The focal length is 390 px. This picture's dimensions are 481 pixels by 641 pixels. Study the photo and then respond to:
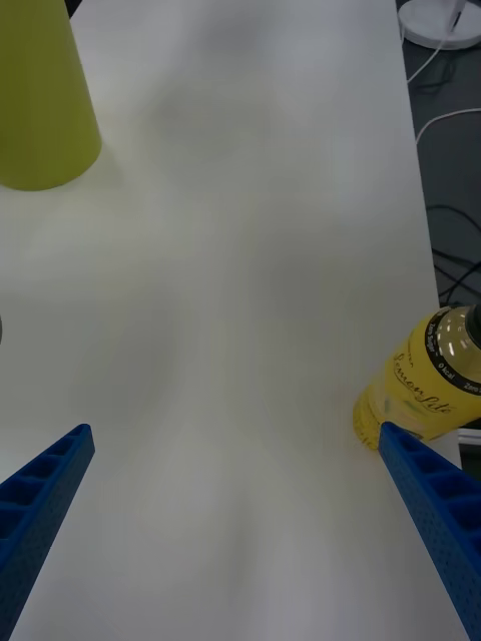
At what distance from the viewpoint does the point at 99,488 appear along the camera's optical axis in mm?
336

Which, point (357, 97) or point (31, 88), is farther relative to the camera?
point (357, 97)

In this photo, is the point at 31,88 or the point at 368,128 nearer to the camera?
the point at 31,88

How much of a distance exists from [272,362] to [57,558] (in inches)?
9.64

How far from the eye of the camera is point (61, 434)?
360mm

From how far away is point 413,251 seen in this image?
0.451 metres

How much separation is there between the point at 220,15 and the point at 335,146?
0.411 m

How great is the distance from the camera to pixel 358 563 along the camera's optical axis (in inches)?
11.99

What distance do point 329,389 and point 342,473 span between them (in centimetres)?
7.6

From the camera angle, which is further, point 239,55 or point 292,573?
point 239,55

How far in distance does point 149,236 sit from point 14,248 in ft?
0.533

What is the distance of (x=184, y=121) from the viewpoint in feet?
1.892

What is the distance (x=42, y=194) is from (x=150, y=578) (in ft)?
1.512

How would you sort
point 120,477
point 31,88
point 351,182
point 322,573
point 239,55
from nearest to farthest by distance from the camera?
point 322,573 < point 120,477 < point 31,88 < point 351,182 < point 239,55

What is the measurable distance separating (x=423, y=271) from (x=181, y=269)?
0.271 metres

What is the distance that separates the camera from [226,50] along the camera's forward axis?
26.29 inches

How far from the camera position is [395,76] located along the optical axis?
2.028 ft

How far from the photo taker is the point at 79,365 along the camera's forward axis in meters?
0.393

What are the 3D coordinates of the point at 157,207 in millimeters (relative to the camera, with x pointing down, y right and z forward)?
(-144, -102, 494)

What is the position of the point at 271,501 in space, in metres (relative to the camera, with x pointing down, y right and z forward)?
(0.150, 0.027, 0.328)

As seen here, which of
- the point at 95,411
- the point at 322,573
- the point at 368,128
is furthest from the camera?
the point at 368,128

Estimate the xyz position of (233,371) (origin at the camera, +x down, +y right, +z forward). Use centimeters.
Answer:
(4.8, -0.5, 38.6)

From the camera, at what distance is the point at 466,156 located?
5.209 ft
